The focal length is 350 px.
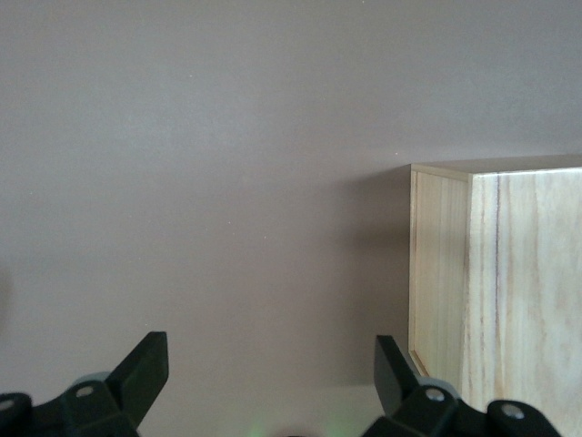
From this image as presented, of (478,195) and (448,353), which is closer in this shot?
(478,195)

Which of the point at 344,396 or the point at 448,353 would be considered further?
the point at 344,396

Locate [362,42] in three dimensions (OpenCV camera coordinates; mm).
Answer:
(106, -279, 543)

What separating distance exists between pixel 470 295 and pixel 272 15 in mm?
484

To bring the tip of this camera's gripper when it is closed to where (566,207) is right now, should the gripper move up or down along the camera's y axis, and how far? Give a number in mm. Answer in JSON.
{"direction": "up", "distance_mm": 79}

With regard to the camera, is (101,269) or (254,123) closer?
(254,123)

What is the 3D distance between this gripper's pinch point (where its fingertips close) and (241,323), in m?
0.506

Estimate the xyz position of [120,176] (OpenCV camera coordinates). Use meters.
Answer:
(-0.293, -0.078, 0.594)

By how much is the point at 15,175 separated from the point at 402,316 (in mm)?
718

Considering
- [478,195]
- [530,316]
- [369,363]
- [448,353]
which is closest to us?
[478,195]

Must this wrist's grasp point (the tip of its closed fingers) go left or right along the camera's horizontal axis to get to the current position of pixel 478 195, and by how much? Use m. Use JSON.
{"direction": "right", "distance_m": 0.210}

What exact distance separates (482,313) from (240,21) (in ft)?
1.739

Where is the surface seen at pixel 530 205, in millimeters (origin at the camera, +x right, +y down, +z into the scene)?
(257, -18, 379)

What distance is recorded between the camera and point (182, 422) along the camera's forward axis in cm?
69.4

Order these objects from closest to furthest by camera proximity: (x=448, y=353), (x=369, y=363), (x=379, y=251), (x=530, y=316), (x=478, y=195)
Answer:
(x=478, y=195), (x=530, y=316), (x=448, y=353), (x=379, y=251), (x=369, y=363)

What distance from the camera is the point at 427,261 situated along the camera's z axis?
53.1cm

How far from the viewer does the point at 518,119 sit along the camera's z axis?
565 mm

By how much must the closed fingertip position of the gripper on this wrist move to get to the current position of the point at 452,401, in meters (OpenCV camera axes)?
(0.056, -0.010, -0.063)

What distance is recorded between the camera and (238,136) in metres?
0.577

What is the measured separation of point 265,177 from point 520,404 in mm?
515

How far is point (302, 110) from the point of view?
0.567m

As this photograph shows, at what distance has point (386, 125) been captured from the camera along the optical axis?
56.9cm

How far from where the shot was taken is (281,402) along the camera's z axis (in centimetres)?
68.1

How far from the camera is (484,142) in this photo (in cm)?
57.2

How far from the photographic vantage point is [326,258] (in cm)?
61.8

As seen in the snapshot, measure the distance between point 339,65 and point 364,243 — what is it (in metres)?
0.294

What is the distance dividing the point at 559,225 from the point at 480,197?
0.094 metres
